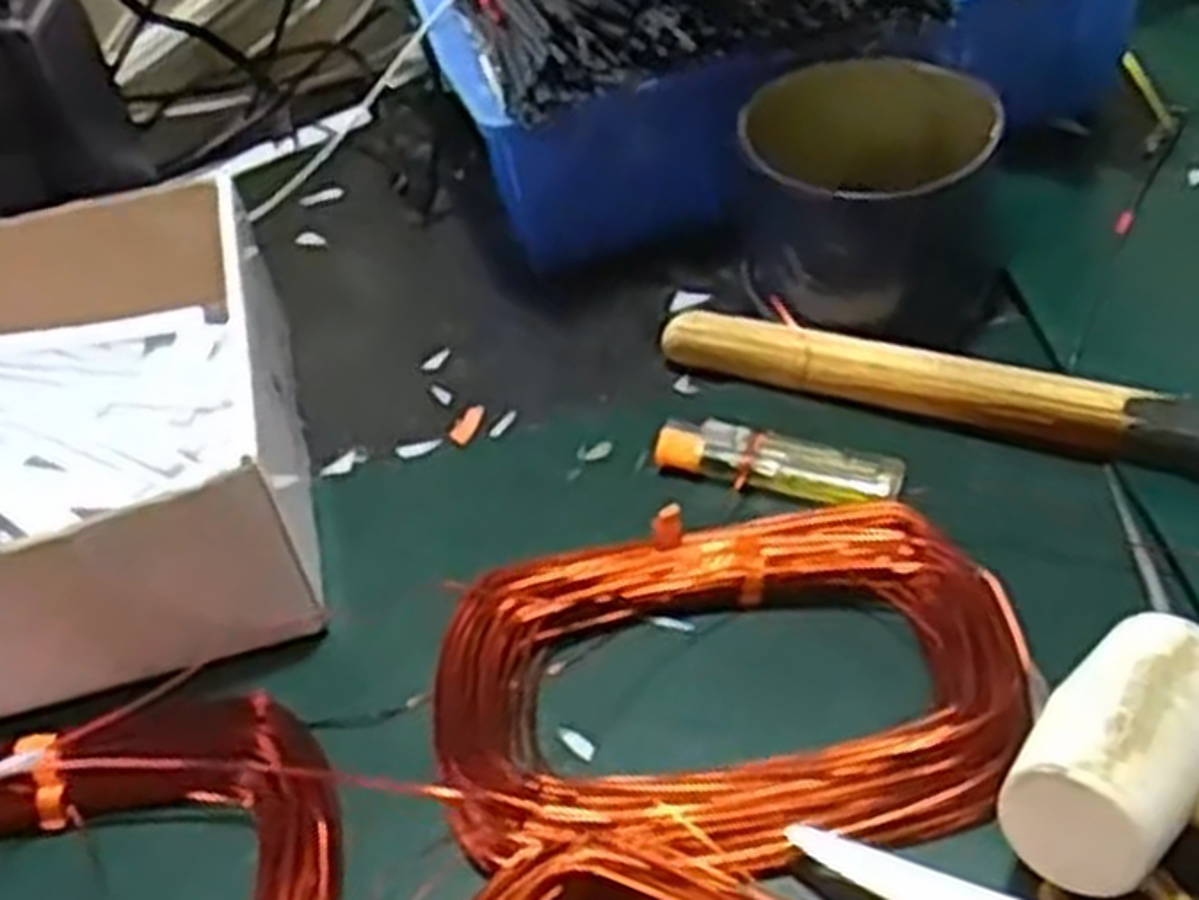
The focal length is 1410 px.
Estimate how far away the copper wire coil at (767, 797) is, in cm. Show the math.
Opposite edges: (434, 708), (1036, 696)
True span: about 18.5 cm
Span in pixels = sqrt((1036 - 434)^2 + (708 - 696)^2) = 602 px
Depth = focal length * true span / span in pixels = 1410 * 18.5 / 602 = 43.3 cm
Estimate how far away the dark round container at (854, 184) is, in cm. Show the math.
Opposite edges: (882, 56), (880, 337)
True span: about 11.1 cm
Span in pixels = sqrt((882 - 880)^2 + (337 - 56)^2) = 281 px
Depth = focal length * true span / span in pixels = 1410 * 11.1 / 281 = 55.7 cm
